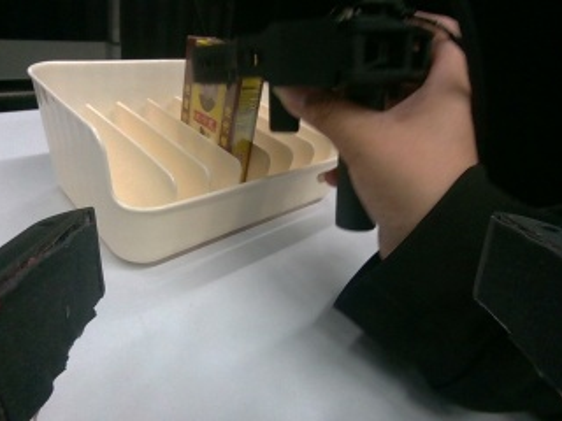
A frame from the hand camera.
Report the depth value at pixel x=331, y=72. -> approx. 17.2 cm
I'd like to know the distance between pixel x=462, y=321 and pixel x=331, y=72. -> approx. 12.5 cm
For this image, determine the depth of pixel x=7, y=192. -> approx. 26.8 cm
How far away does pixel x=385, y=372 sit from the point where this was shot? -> approx. 21.7 cm
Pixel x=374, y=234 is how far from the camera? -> approx. 33.5 cm
